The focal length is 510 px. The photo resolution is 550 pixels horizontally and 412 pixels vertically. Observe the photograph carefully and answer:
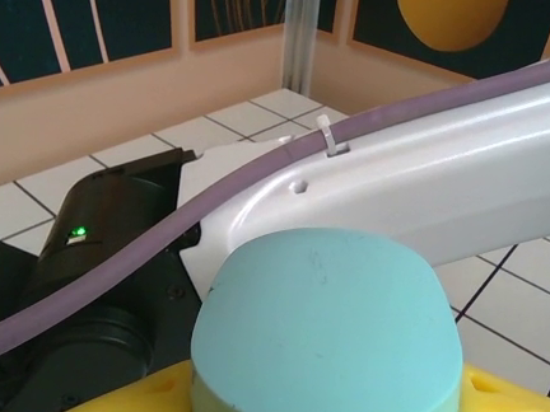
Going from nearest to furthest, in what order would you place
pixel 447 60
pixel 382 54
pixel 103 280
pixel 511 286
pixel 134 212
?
pixel 103 280, pixel 134 212, pixel 511 286, pixel 447 60, pixel 382 54

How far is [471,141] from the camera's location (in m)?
0.162

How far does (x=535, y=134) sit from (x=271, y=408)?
0.451 ft

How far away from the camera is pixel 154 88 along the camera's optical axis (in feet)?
2.435

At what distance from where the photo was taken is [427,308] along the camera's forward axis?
7.6cm

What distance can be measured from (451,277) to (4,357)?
18.07 inches

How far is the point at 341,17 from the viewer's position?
0.865 m

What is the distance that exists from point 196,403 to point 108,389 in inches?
4.61

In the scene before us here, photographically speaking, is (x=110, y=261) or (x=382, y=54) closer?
(x=110, y=261)

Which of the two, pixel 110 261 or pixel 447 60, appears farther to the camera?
pixel 447 60

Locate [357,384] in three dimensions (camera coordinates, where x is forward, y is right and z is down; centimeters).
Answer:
(6.3, 1.0, 2.3)

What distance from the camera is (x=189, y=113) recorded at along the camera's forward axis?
81.4cm

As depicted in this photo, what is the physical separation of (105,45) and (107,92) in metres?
0.062

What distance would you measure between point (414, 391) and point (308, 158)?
119mm

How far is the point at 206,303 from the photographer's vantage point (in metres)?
0.081

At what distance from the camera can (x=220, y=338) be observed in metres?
0.071

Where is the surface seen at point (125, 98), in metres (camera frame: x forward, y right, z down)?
(0.712, -0.207, -0.149)

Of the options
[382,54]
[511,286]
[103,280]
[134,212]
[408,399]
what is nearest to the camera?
[408,399]

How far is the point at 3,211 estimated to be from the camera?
57.4 centimetres

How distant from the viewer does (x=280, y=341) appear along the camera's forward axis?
7.0 cm

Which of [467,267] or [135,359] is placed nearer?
[135,359]

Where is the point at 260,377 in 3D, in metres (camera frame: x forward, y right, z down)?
(0.065, -0.002, 0.022)

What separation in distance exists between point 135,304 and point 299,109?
28.54 inches
